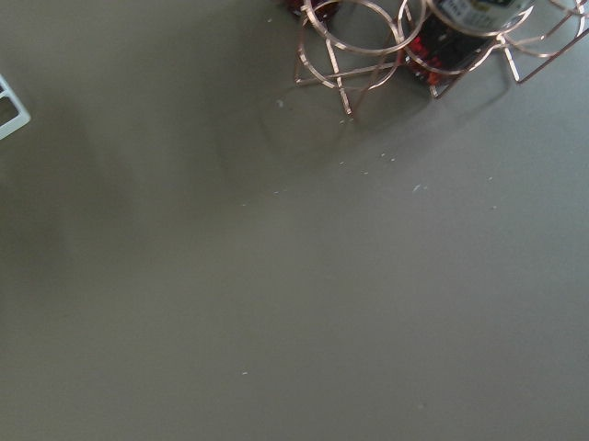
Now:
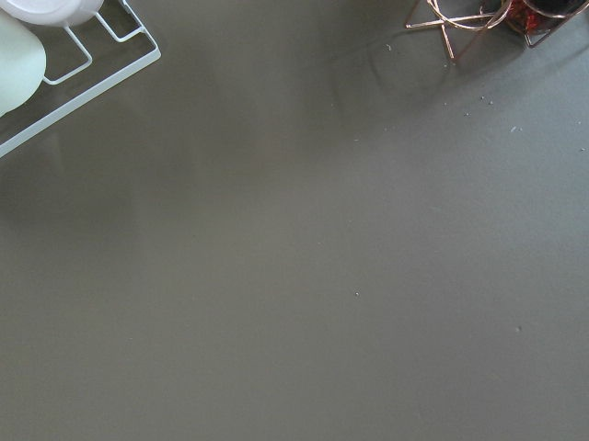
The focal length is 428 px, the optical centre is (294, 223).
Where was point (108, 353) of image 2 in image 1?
out of view
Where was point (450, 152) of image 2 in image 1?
[346, 215]
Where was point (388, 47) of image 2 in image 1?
[280, 103]
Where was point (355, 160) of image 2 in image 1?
[241, 227]
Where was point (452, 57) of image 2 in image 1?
[348, 112]
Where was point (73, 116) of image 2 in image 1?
out of view
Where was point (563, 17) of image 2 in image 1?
[458, 73]
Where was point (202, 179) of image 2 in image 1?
[70, 254]
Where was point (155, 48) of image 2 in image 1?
[20, 112]
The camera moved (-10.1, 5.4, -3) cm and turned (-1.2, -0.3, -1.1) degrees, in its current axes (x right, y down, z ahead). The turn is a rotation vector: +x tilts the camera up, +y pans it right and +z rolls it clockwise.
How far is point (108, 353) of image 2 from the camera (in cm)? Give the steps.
Same point in image 1: out of view, so can't triangulate
Estimated depth ≈ 36.0 cm
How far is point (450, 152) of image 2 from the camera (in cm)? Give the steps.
Same point in image 1: (346, 215)
Lens distortion: small
Without the rotation = (346, 215) rotated by (1.2, 0.3, 1.1) degrees = (349, 207)
Shift in x = 349 - 450 = -101 px
Pixels from centre = 349 - 294 = 55 px
Depth = (focal length × move right - pixels from centre × move ahead) / shift = (428 × (-10.1) - 55 × (-3)) / (-101) = (-4322.8 - (-165)) / (-101) = -4157.8 / (-101) = 41.2 cm
